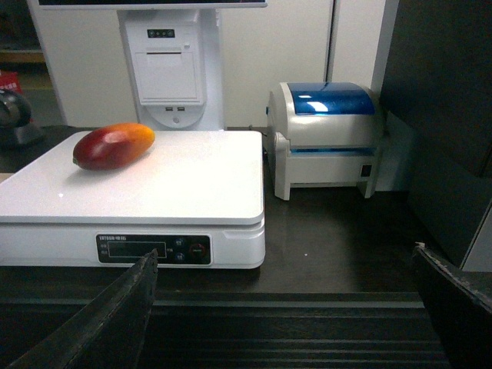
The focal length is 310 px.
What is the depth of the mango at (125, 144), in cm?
42.3
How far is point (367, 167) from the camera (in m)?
0.51
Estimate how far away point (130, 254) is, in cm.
35.6
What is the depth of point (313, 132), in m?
0.48
